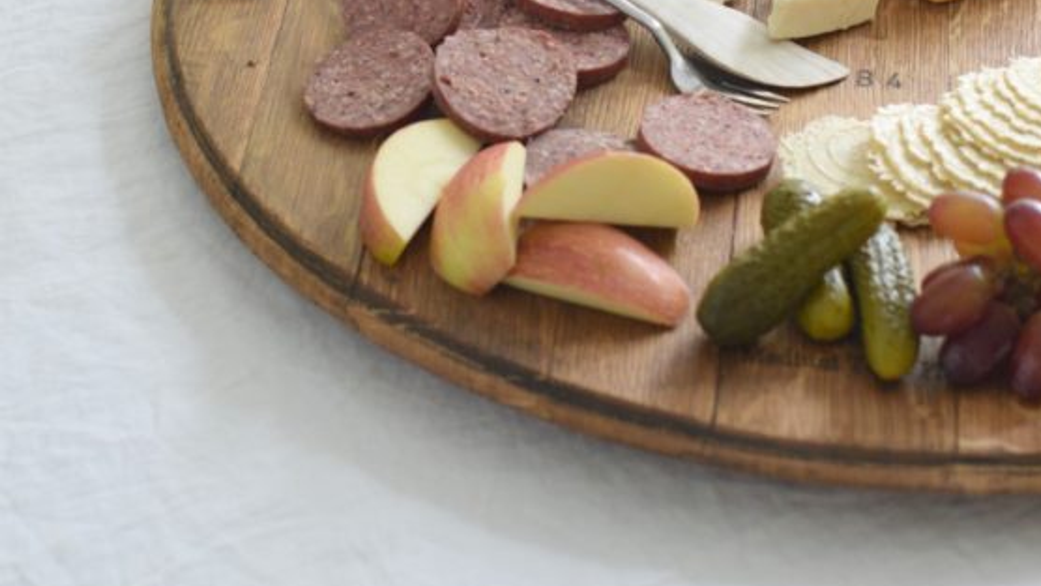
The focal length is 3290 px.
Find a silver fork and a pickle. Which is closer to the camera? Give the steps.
Silver fork: pixel (661, 36), depth ≈ 120.7 cm
Pickle: pixel (787, 264), depth ≈ 106.8 cm
Comparison: 106.8 < 120.7
Answer: pickle
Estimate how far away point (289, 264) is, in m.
1.109
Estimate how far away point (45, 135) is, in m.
1.184
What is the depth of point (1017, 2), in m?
1.254
